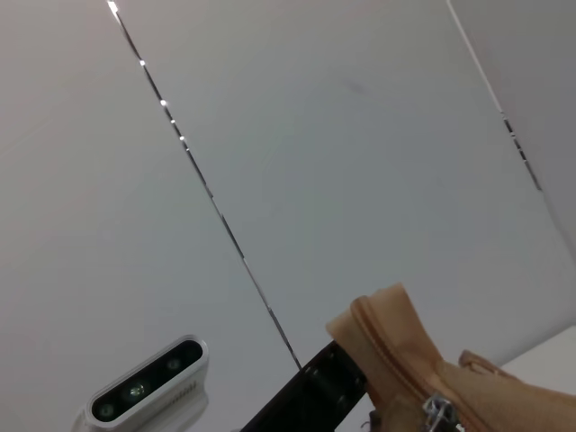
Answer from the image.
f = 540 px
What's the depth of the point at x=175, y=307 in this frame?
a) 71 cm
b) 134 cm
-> a) 71 cm
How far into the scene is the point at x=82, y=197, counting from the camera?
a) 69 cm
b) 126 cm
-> a) 69 cm
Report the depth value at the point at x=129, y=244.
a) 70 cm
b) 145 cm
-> a) 70 cm
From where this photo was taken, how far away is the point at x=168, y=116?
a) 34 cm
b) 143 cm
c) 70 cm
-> c) 70 cm
